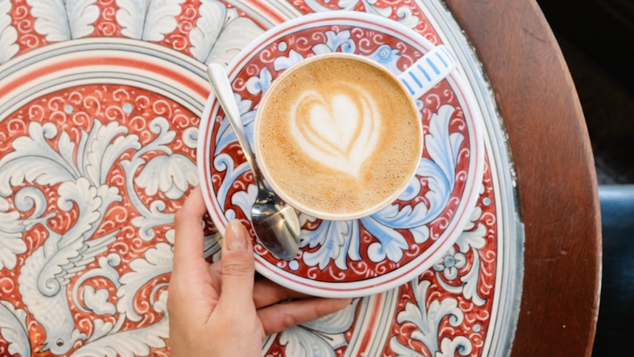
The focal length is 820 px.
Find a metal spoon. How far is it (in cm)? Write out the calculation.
Position in the image: (266, 202)
Edges: (212, 63), (289, 259)
Span in the image = sqrt((289 - 212)^2 + (259 - 63)^2) = 211 px
Physical span: about 11.4 cm
Distance from the camera = focal length * physical span / span in the image = 820 * 11.4 / 211 = 44.3 cm
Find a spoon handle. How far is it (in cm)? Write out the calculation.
Position in the image: (232, 111)
Edges: (211, 63), (259, 182)
Span in the image = sqrt((259 - 211)^2 + (182 - 63)^2) = 128 px
Physical span: about 6.8 cm
Distance from the camera = focal length * physical span / span in the image = 820 * 6.8 / 128 = 43.6 cm
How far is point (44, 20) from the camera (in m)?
0.471
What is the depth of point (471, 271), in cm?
46.4
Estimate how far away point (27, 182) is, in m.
0.466
